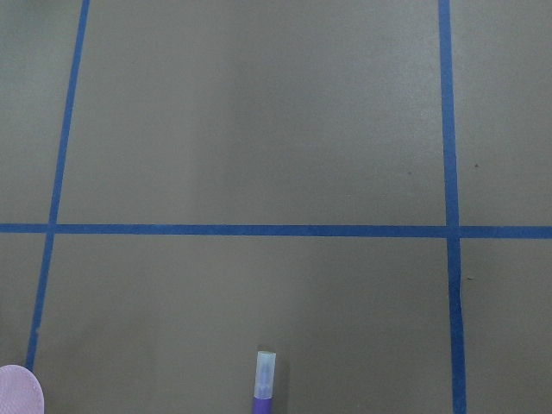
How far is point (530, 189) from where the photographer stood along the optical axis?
1.070 ft

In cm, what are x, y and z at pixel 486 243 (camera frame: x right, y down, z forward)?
(17.2, 3.1, 32.5)

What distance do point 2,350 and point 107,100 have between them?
282 millimetres

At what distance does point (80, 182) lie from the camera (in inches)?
16.70

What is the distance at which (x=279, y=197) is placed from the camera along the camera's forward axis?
1.221 feet

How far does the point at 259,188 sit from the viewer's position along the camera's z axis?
1.242 feet

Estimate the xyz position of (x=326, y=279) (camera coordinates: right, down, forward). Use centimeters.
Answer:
(4.4, 6.4, 34.7)

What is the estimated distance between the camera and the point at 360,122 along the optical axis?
0.370 meters

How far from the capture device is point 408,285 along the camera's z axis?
0.332 m

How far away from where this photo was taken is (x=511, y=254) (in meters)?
0.319

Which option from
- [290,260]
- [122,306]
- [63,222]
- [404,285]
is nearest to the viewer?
[404,285]

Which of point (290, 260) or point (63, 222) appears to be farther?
point (63, 222)

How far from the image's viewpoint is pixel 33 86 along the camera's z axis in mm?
467

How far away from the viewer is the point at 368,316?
0.334 m

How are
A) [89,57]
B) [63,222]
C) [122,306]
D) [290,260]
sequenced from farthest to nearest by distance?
[89,57], [63,222], [122,306], [290,260]

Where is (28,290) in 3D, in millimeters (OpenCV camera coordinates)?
(-257, 88, 411)

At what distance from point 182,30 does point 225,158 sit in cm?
16.0

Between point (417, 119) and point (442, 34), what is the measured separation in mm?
87

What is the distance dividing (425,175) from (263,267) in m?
0.165

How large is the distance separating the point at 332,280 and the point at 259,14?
0.285 metres

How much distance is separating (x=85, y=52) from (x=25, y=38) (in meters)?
0.095

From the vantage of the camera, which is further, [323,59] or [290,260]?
[323,59]

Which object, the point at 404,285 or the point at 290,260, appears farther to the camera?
the point at 290,260
